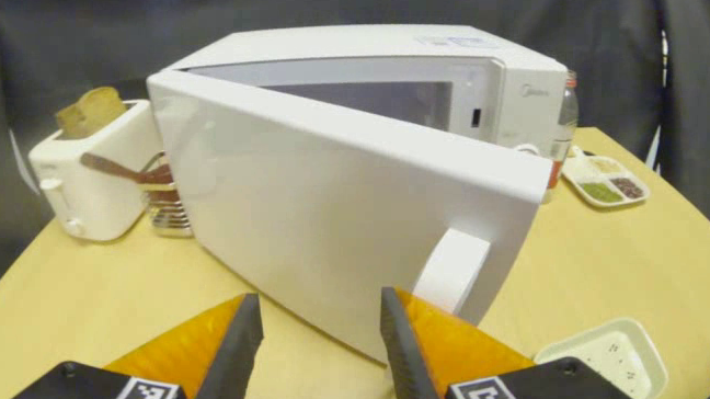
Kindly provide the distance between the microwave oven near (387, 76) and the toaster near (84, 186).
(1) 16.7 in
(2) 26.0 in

1

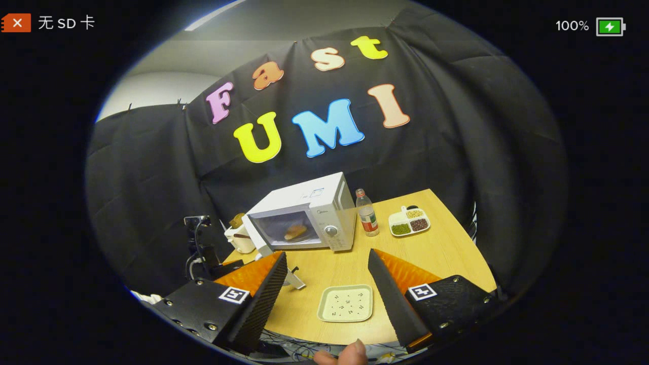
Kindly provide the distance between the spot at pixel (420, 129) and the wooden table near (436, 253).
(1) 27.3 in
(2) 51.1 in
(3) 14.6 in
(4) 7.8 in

1

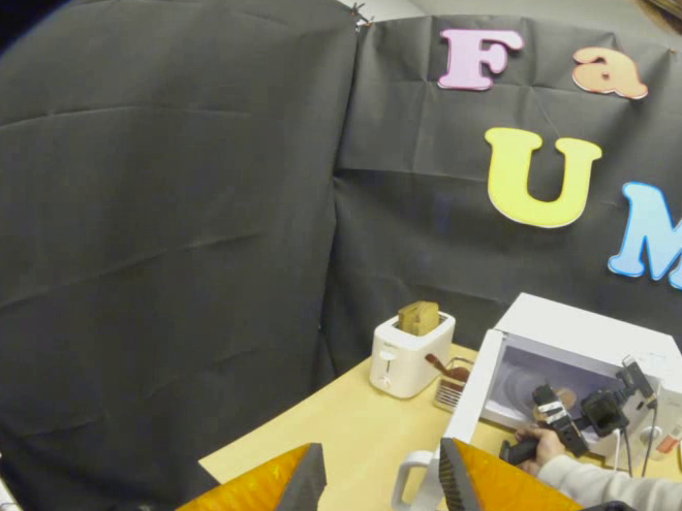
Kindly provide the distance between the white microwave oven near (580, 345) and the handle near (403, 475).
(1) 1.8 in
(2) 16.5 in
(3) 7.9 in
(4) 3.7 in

2

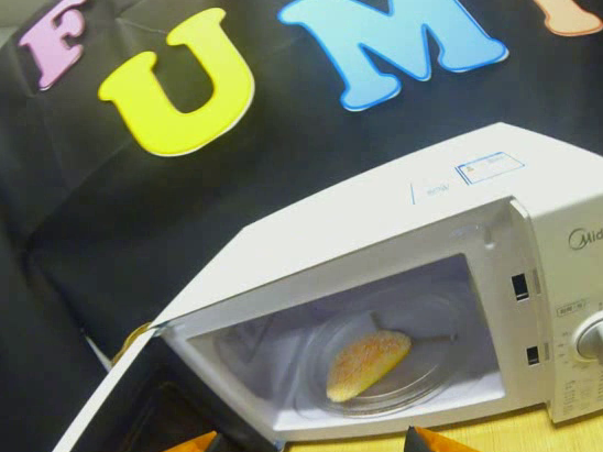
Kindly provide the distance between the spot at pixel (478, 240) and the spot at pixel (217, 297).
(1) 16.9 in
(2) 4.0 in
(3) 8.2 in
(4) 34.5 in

3

